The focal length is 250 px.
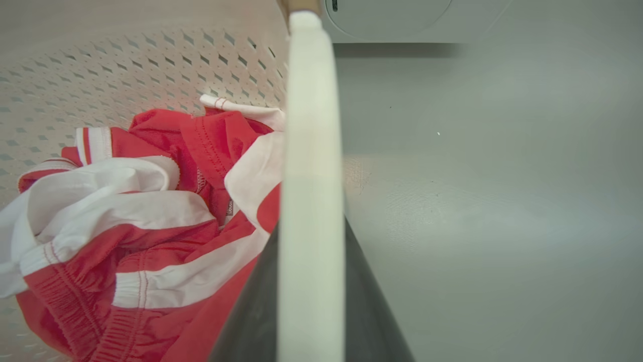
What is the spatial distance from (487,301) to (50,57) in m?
0.360

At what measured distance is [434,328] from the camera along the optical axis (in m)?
0.176

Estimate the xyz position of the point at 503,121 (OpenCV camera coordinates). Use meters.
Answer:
(0.132, -0.058, 0.177)

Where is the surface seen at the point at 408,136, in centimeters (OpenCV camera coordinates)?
(6.6, -5.1, 19.1)

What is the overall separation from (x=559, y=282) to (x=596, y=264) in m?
0.028

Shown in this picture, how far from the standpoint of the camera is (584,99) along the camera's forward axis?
0.168m

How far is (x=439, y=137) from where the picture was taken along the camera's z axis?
0.609 ft

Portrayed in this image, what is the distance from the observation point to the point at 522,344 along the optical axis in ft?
0.528

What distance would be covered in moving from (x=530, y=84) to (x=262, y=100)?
0.196 metres

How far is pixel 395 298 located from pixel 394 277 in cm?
1.5

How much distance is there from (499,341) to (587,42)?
22.5cm

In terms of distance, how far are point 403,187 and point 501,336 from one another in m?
0.121

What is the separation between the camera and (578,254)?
0.529 feet

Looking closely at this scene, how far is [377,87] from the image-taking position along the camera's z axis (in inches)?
7.83

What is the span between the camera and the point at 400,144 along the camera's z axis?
191 mm

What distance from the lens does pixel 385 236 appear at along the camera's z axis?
0.188 m

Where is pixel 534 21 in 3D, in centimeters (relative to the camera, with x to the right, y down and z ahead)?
(16.0, -13.7, 17.8)

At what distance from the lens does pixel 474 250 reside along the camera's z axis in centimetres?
17.4
